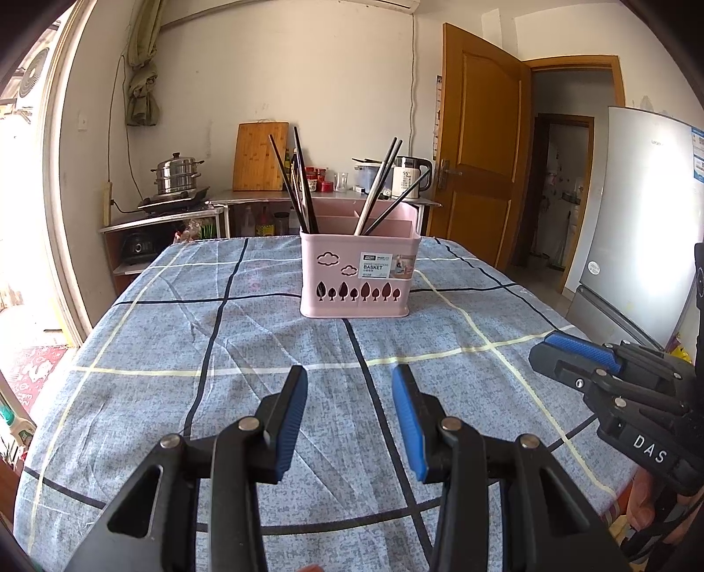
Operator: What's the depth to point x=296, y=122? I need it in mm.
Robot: Estimated at 1370 mm.
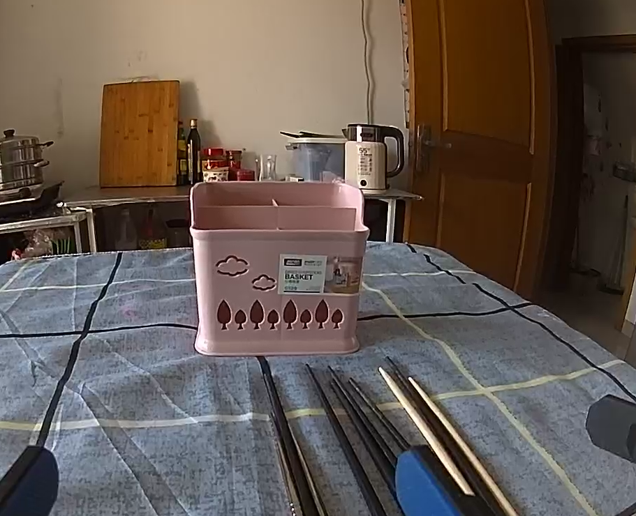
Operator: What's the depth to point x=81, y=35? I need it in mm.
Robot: Estimated at 1405 mm.
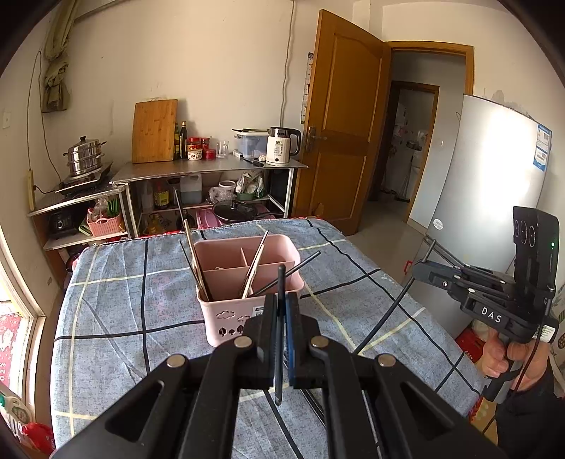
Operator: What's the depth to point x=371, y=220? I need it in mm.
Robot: Estimated at 2552 mm.
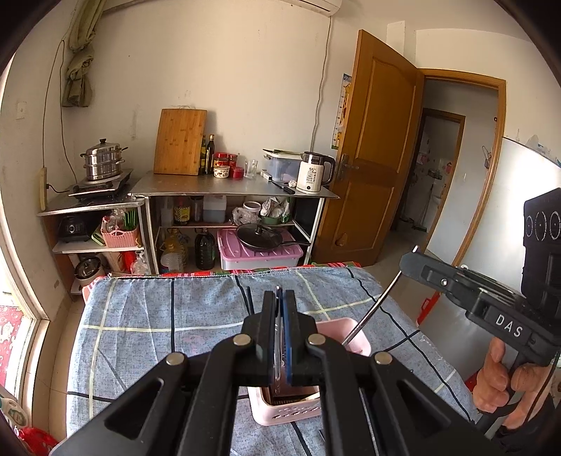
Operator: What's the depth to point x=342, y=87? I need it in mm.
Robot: Estimated at 1366 mm.
